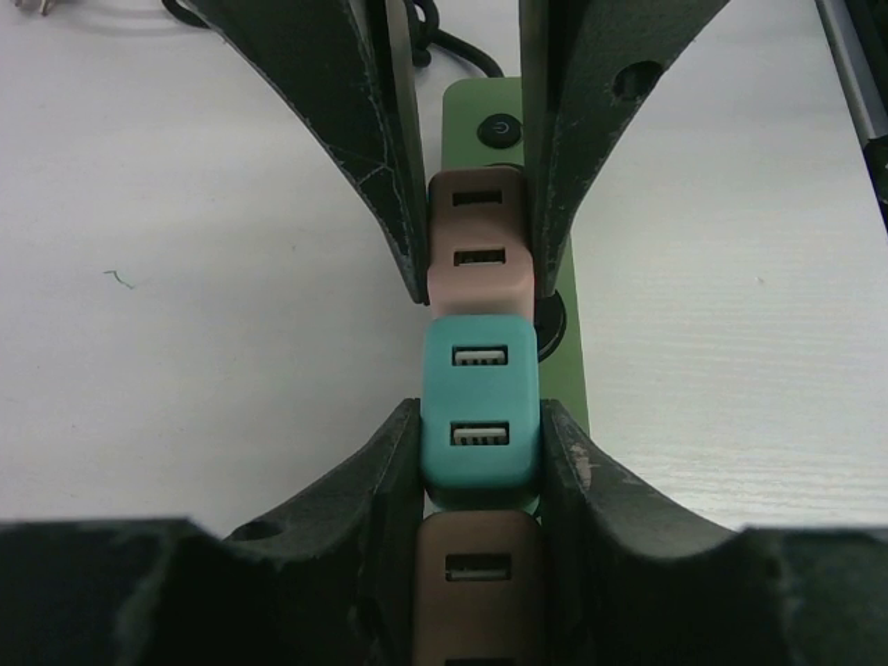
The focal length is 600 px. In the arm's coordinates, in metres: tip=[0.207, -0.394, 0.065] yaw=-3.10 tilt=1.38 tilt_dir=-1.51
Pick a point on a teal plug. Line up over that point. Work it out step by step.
Teal plug: pixel (480, 375)
Going straight down, the gripper lands at: (483, 409)
Gap right in the image ≈ 0.003 m
Gap up in the image ≈ -0.004 m
Image right, in the arm's axes = (cos(yaw), sin(yaw)) = (cos(-3.10), sin(-3.10)) = (-0.999, -0.042)
Image up, in the arm's axes = (-sin(yaw), cos(yaw)) = (0.042, -0.999)
Move = gap right * image right + gap up * image up = 0.003 * (-0.999, -0.042) + (-0.004) * (0.042, -0.999) = (-0.003, 0.004) m
Target = tip + move = (0.207, -0.394) + (-0.003, 0.004) = (0.204, -0.390) m
Distance to move = sqrt((-0.003)^2 + 0.004^2) = 0.005 m
Lined up to begin with (within 0.02 m)? 0.005 < 0.02, so yes
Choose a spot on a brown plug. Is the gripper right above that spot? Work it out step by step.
Brown plug: pixel (476, 583)
Going straight down, the gripper lands at: (483, 409)
Gap right in the image ≈ 0.001 m
Gap up in the image ≈ -0.043 m
Image right, in the arm's axes = (cos(yaw), sin(yaw)) = (cos(-3.10), sin(-3.10)) = (-0.999, -0.042)
Image up, in the arm's axes = (-sin(yaw), cos(yaw)) = (0.042, -0.999)
Move = gap right * image right + gap up * image up = 0.001 * (-0.999, -0.042) + (-0.043) * (0.042, -0.999) = (-0.003, 0.043) m
Target = tip + move = (0.207, -0.394) + (-0.003, 0.043) = (0.204, -0.351) m
Distance to move = sqrt((-0.003)^2 + 0.043^2) = 0.043 m
Lined up (within 0.02 m)? 0.043 >= 0.02, so no
